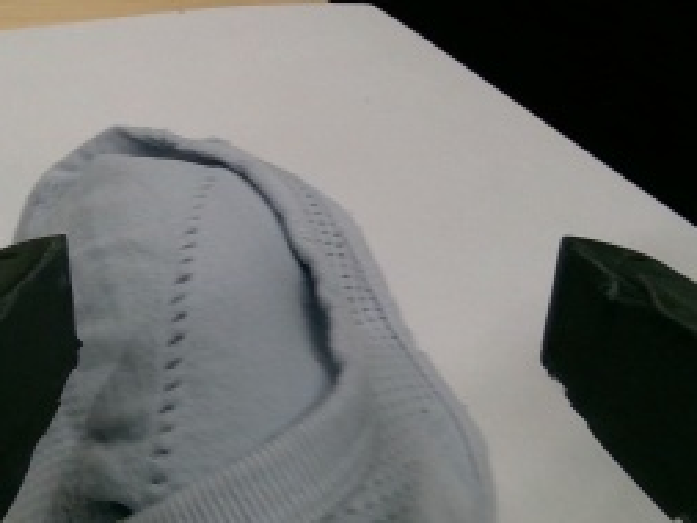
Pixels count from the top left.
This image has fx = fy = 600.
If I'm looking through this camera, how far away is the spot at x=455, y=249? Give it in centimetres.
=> About 30.0 centimetres from the camera.
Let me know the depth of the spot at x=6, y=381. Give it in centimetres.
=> It's roughly 7.1 centimetres from the lens.
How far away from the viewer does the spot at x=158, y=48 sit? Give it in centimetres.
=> Its depth is about 33.8 centimetres.
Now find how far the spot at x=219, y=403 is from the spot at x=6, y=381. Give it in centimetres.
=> Close to 3.0 centimetres.
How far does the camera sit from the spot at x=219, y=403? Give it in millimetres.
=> Approximately 89 millimetres.
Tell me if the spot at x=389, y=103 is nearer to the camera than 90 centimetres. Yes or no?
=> yes
